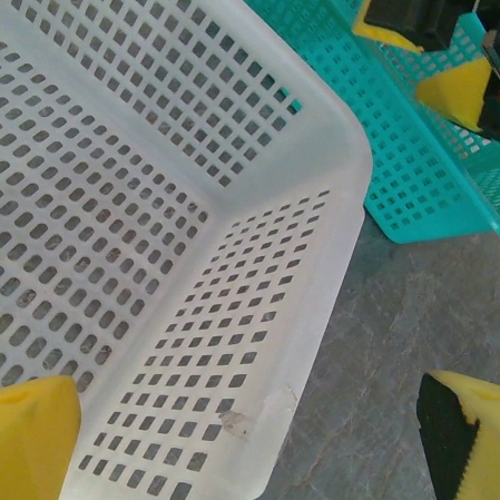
**To slide the white basket located at (128, 187) toward the centre of the photo, which side of it should you push on, right or left?**
left

**In standard image coordinates, is the x value of the white basket located at (128, 187) greater than half the image width?**
no

